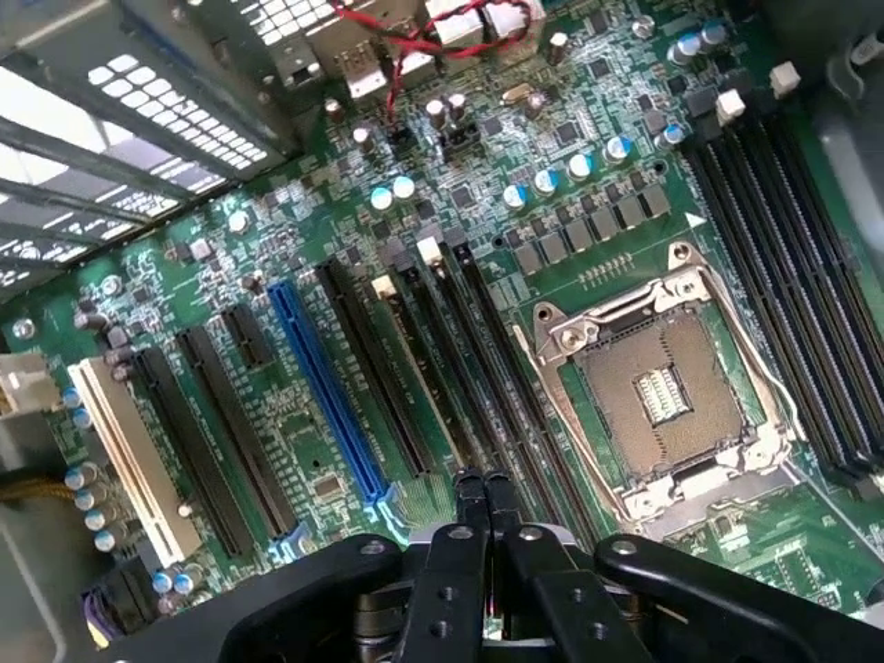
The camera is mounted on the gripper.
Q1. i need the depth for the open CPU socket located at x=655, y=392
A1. 208 mm

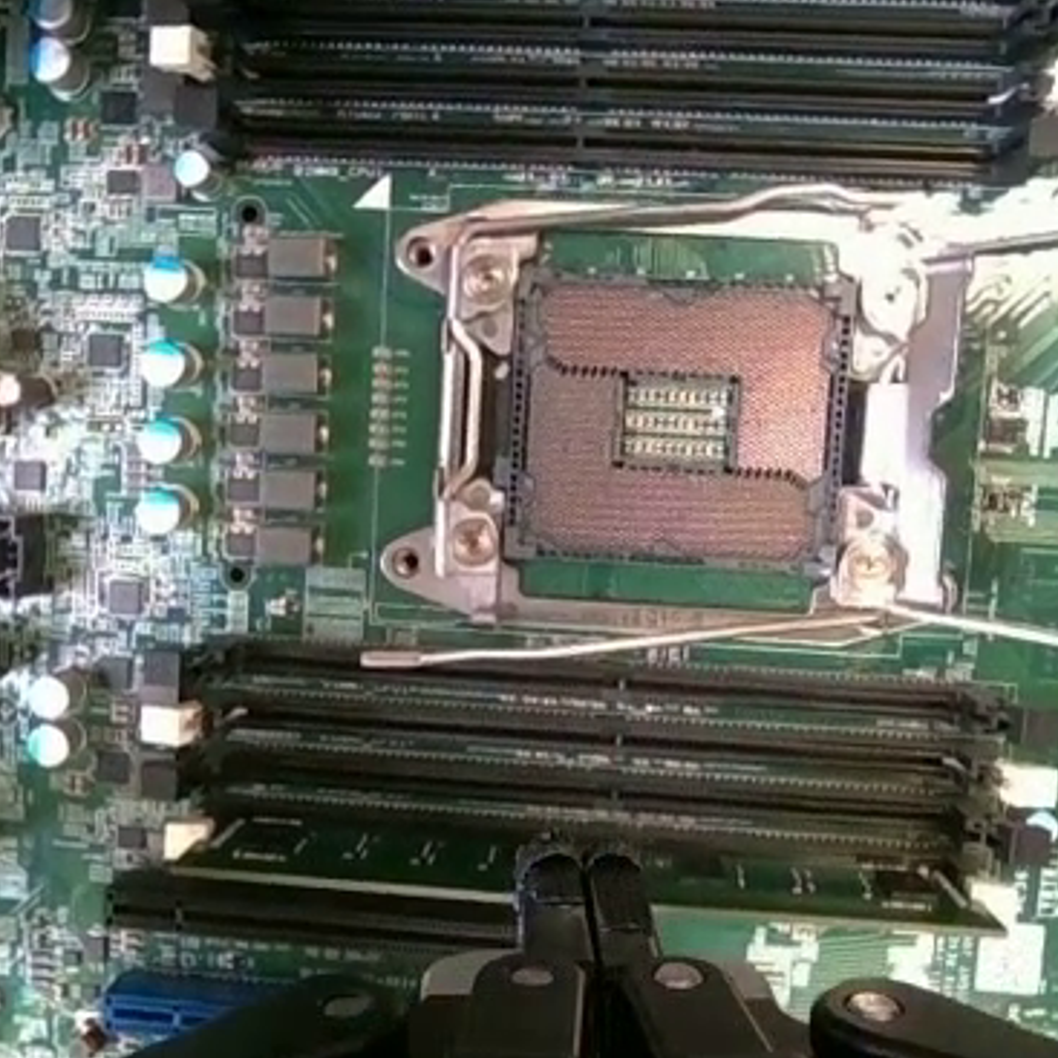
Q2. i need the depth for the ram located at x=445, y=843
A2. 204 mm

